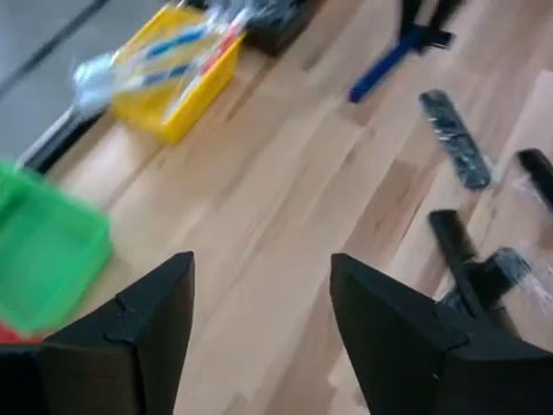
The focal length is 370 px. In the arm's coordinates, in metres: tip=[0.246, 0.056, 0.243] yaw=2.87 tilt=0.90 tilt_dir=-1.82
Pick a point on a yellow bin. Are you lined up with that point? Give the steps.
Yellow bin: pixel (141, 107)
Going straight down, the gripper lands at: (251, 381)
Error right in the image: about -0.118 m
Error up in the image: about 0.277 m
Image right, in the arm's axes = (cos(yaw), sin(yaw)) = (cos(2.87), sin(2.87)) = (-0.963, 0.268)
Image up, in the arm's axes = (-sin(yaw), cos(yaw)) = (-0.268, -0.963)
Move = error right * image right + error up * image up = -0.118 * (-0.963, 0.268) + 0.277 * (-0.268, -0.963) = (0.039, -0.298) m
Goal = tip + move = (0.246, 0.056) + (0.039, -0.298) = (0.285, -0.242) m
Length of the move = sqrt(0.039^2 + (-0.298)^2) = 0.301 m
Lined up (within 0.02 m)? 0.301 >= 0.02, so no
